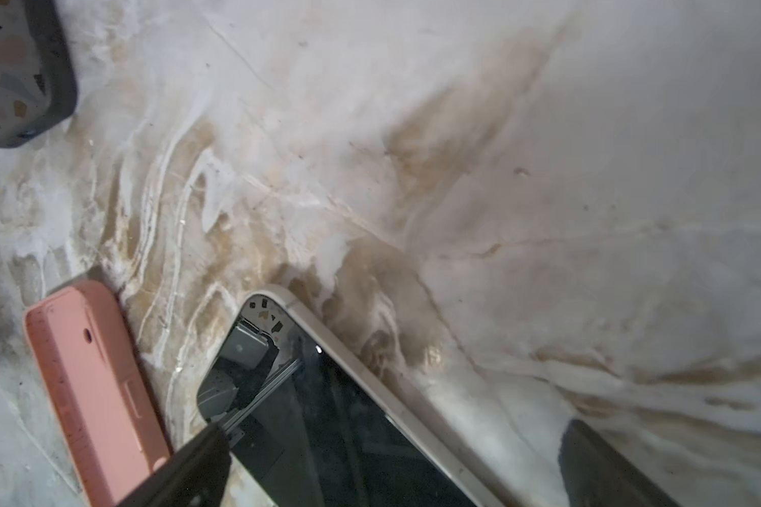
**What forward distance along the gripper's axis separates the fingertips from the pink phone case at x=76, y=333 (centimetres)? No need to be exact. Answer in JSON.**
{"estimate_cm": 8}

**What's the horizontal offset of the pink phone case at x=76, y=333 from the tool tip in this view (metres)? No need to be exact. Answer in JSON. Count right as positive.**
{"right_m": -0.17}

